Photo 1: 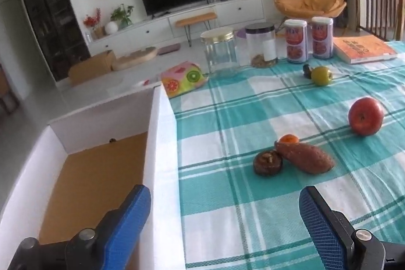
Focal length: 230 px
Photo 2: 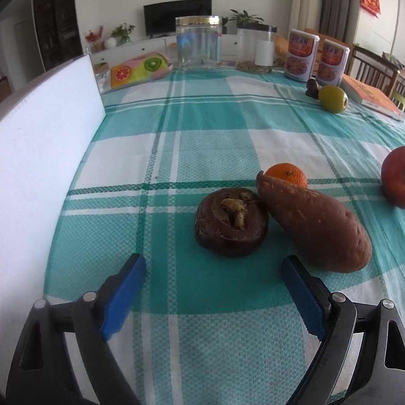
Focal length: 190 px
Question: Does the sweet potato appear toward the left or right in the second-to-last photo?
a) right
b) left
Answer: a

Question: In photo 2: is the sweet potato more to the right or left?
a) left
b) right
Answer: b

